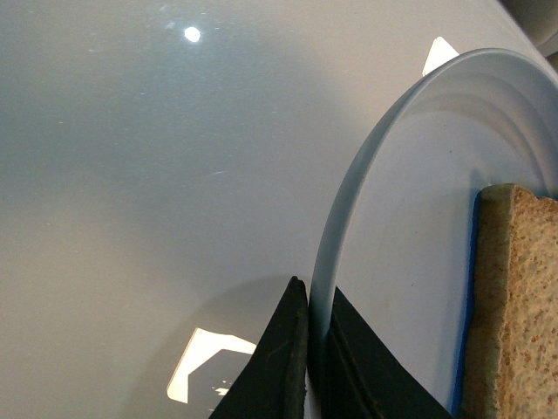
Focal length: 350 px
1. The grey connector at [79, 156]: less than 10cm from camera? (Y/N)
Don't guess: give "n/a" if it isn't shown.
n/a
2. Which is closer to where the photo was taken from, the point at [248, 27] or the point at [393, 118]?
the point at [393, 118]
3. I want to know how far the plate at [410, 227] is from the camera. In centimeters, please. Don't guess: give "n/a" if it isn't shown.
13.4cm
